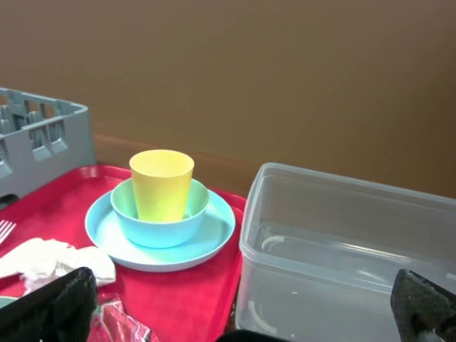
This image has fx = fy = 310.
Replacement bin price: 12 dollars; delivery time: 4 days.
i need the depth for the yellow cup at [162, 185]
Around 13.6 inches.
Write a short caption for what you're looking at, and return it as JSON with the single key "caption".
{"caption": "Stacked tableware on a red tray beside an empty clear bin"}
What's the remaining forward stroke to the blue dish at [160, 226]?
About 8.1 inches.
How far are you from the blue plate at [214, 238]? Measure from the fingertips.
That's about 11.8 inches.
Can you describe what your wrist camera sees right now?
I see a red tray holding a stack of a light blue plate, a bowl and a yellow cup, with a crumpled white cloth or napkin and a clear wrapper nearby. A grey slotted basket is on the left and an empty clear plastic bin is on the right. A plain brown surface fills the background, and my dark gripper fingers show at the lower edges.
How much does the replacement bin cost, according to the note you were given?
The replacement bin costs 12 dollars.
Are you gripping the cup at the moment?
No, it's sitting in a bowl.
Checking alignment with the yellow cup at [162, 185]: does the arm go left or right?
Left for the yellow cup at [162, 185].
